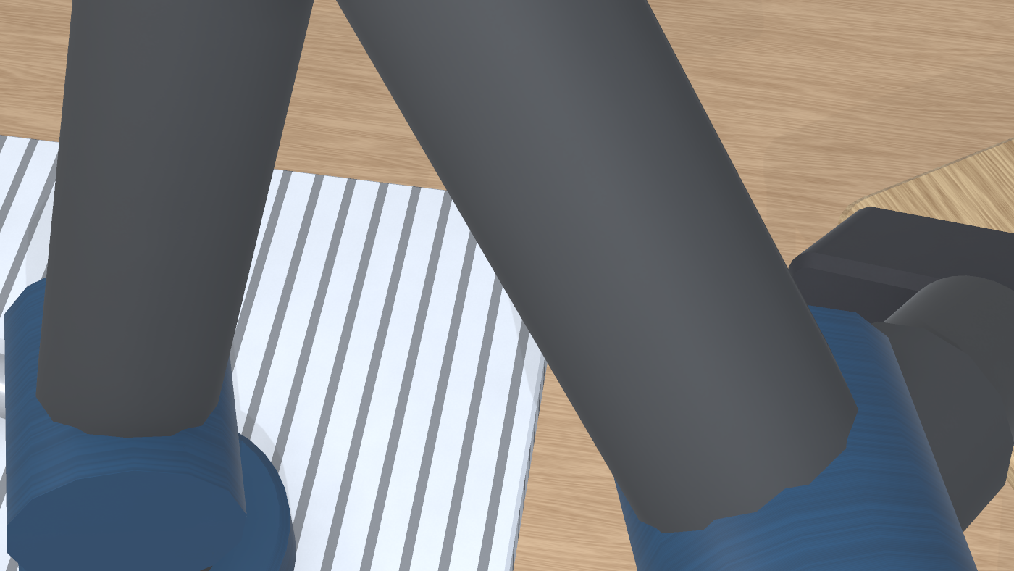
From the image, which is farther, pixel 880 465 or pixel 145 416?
pixel 145 416

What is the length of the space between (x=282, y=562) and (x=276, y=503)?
0.083 feet

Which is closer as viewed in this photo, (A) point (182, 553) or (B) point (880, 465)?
(B) point (880, 465)

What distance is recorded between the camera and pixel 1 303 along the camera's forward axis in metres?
0.81

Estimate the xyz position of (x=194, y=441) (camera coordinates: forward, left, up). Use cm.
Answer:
(60.1, 11.0, -5.5)

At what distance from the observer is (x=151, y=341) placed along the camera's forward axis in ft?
1.79

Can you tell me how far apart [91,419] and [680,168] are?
0.878 ft

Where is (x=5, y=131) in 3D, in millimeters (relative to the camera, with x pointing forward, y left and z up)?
(2100, 616, 189)

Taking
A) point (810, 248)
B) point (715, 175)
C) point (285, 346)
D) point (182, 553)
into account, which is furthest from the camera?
point (285, 346)

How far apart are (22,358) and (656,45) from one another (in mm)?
316

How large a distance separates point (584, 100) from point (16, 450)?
30.6cm

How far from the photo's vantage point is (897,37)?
7.267 feet

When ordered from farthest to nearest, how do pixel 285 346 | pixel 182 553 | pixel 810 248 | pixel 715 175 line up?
1. pixel 285 346
2. pixel 182 553
3. pixel 810 248
4. pixel 715 175

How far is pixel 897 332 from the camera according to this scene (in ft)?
1.61

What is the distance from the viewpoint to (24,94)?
2137mm

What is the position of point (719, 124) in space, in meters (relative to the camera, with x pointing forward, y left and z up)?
(2.121, -0.263, 0.199)

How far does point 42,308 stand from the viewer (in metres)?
0.63

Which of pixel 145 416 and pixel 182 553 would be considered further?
pixel 182 553

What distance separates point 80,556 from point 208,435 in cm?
6.7

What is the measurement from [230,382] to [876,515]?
30.5 centimetres

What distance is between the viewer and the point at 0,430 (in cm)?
76.8

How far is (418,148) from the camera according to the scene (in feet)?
6.86

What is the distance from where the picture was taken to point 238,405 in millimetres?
777
